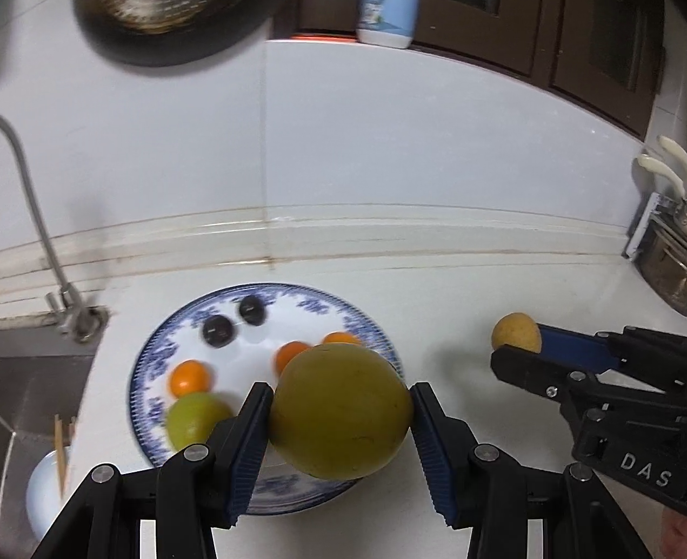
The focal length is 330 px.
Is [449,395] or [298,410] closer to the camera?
[298,410]

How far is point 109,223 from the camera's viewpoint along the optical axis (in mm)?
315

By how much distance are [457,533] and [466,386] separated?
128mm

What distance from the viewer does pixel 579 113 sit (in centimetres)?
34.2

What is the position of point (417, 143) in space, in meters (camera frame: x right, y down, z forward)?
(0.083, -0.154, 0.346)

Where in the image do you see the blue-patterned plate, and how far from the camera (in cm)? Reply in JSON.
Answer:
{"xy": [372, 329], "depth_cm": 28.8}

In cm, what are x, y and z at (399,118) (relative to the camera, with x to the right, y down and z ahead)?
(6.0, -17.3, 32.4)

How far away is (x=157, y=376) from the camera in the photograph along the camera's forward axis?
228 mm

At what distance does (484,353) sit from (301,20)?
0.41 metres

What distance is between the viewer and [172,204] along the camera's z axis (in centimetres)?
32.5

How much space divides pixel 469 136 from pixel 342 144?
153mm

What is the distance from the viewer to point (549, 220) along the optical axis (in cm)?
45.0

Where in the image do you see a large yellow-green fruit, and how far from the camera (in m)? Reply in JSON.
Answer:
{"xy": [339, 412], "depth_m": 0.090}

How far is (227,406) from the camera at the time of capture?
0.19m

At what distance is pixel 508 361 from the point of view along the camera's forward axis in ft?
0.47

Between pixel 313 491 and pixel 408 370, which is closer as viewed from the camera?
pixel 313 491

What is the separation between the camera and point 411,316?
32.6 centimetres

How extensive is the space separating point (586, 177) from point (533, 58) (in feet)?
0.67

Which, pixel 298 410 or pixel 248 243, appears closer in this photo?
pixel 298 410
